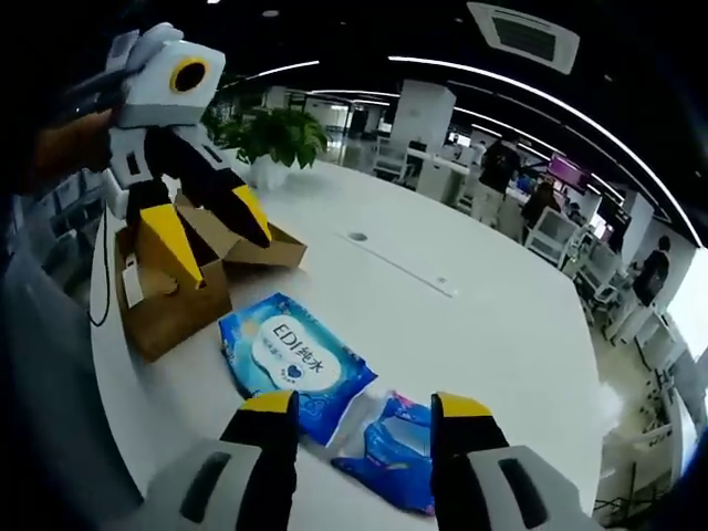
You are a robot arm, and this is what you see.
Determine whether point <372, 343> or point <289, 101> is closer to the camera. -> Point <372, 343>.
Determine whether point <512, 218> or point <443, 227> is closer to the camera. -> Point <443, 227>.
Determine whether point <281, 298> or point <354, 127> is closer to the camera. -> Point <281, 298>.
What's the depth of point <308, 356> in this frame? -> Around 9.5 in.
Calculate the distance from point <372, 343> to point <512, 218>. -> Around 112.4 in.
